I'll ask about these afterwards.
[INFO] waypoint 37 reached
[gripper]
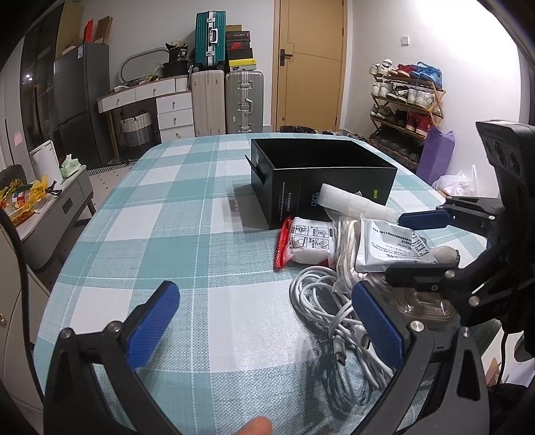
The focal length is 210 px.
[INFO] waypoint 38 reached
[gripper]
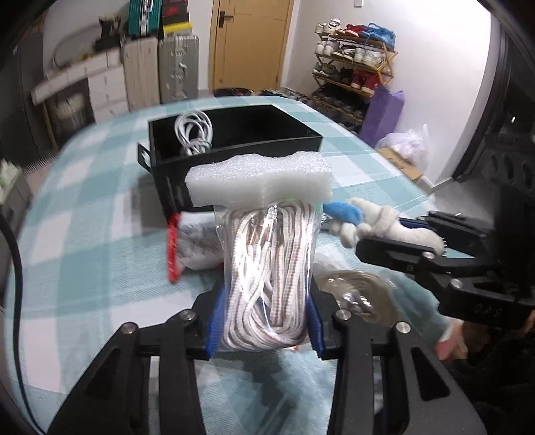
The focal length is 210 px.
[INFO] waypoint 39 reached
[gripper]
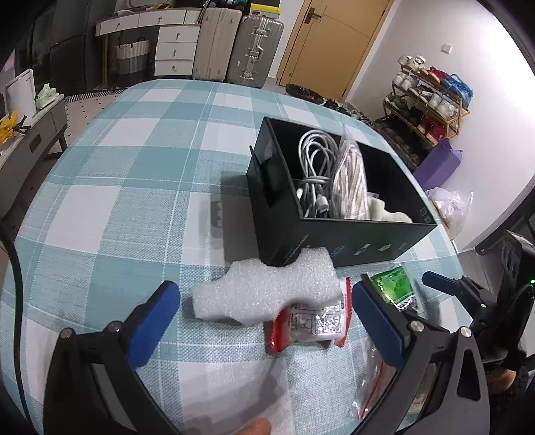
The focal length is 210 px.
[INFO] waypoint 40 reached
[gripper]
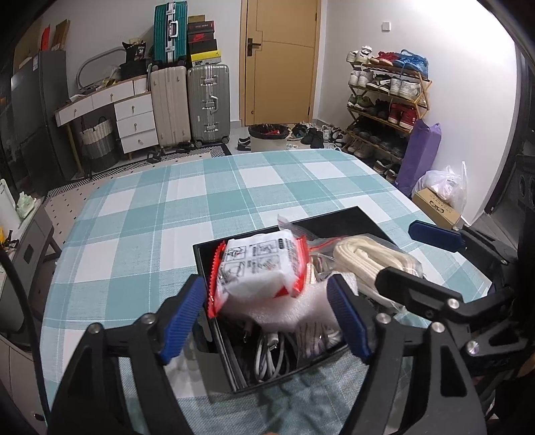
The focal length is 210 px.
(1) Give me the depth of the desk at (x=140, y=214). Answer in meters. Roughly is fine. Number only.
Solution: 0.31
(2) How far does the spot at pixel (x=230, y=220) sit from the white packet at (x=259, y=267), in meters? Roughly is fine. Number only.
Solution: 0.19
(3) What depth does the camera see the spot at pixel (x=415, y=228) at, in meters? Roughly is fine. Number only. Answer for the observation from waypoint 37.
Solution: 0.16
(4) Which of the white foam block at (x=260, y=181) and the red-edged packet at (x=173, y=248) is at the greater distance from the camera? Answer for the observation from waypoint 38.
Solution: red-edged packet
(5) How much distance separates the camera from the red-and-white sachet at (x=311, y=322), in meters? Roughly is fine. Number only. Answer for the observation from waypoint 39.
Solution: 0.13
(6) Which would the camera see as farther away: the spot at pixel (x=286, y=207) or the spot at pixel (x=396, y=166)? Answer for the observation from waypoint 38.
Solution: spot at pixel (x=396, y=166)
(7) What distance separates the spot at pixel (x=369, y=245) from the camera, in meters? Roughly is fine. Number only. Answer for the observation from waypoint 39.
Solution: 0.16
